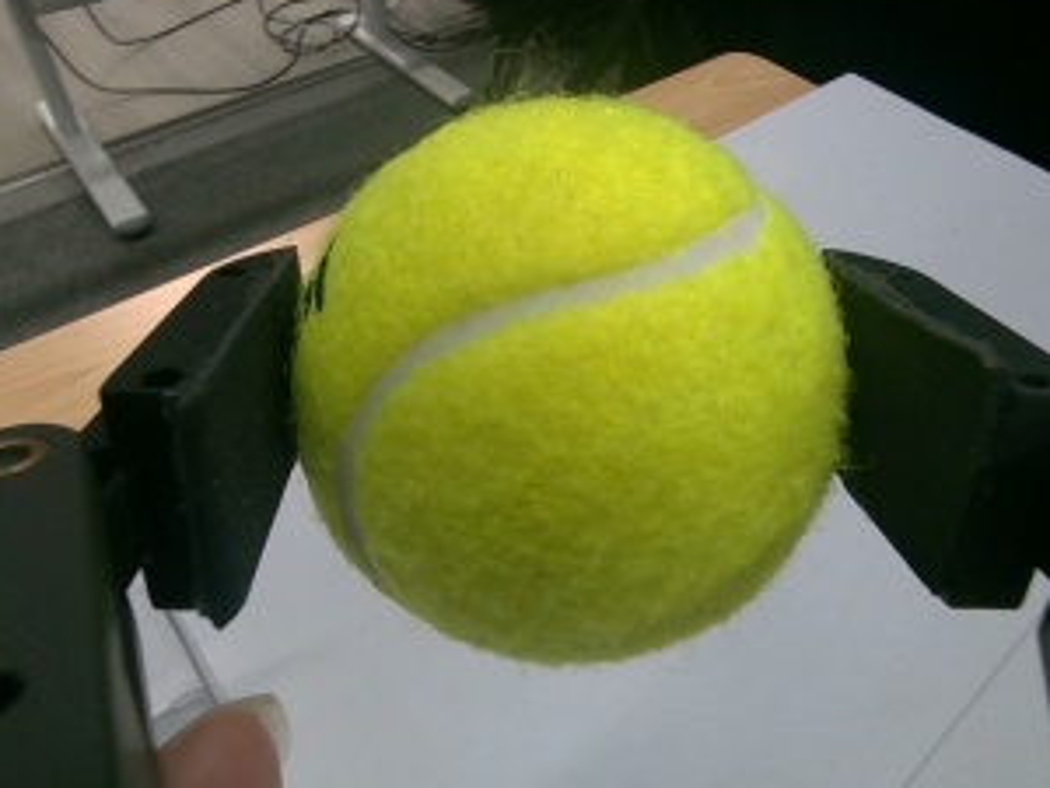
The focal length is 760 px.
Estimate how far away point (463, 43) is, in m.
2.09
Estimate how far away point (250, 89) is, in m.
1.88
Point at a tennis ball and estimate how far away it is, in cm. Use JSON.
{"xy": [572, 376], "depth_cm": 7.7}
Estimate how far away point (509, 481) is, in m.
0.08
